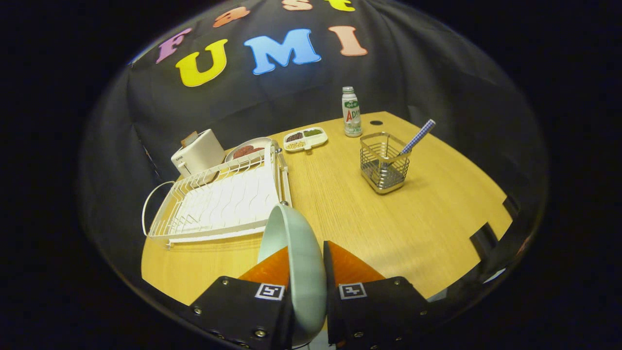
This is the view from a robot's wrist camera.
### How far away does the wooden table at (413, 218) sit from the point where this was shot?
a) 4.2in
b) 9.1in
b

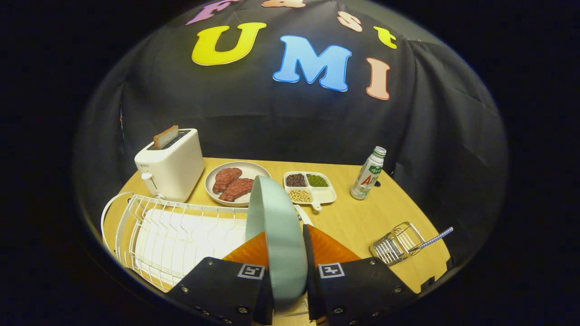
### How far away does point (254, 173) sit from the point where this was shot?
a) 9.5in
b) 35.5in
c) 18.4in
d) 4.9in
c

